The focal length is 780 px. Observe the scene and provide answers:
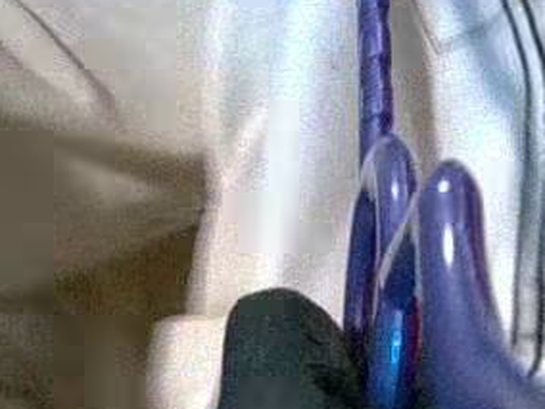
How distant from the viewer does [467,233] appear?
0.080 m

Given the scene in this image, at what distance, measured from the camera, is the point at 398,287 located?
0.266 feet

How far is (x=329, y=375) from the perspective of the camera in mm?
71

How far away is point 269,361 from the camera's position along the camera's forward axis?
0.072 metres

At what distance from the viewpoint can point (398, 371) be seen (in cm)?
7.7
